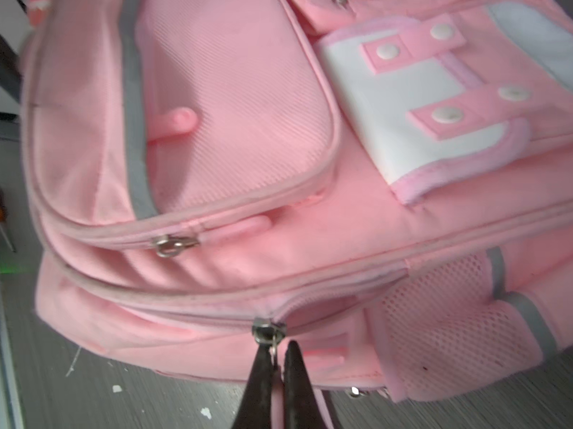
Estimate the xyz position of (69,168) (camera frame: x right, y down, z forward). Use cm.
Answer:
(-8.8, -1.7, 9.6)

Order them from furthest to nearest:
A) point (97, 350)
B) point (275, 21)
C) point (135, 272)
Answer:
point (275, 21) > point (97, 350) > point (135, 272)

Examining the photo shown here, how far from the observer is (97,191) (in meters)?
0.092

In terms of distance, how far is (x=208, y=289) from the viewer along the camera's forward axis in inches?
3.53

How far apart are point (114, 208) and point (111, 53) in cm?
8.0

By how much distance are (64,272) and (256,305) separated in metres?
0.073

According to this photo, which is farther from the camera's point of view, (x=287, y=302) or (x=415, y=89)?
(x=415, y=89)

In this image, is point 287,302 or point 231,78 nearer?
point 287,302

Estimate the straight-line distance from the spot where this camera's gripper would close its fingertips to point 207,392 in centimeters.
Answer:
17.5

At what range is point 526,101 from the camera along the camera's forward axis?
113 millimetres

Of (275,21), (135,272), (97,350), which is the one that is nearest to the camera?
(135,272)

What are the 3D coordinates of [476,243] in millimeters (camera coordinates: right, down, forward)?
(74, 11, 96)

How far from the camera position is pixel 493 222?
9.8 cm

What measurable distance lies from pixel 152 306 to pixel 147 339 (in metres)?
0.028

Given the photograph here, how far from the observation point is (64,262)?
0.089 metres

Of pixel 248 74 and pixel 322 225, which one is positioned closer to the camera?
pixel 322 225

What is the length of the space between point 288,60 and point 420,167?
0.081m

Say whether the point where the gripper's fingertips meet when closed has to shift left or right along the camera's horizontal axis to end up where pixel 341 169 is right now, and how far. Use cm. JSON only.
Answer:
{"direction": "right", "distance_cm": 2.7}

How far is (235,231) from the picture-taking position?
93 mm

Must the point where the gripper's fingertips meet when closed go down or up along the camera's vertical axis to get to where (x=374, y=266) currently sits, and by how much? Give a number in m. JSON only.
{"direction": "up", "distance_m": 0.032}

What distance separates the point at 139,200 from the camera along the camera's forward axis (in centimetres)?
8.9

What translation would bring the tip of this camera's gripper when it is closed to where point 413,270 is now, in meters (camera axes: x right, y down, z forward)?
(0.053, -0.030, 0.001)

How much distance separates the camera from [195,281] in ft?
0.295

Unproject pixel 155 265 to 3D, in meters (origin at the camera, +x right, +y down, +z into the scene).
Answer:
(-0.050, 0.018, 0.091)

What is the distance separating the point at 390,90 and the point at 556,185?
0.253ft

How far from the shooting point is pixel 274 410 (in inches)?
2.58
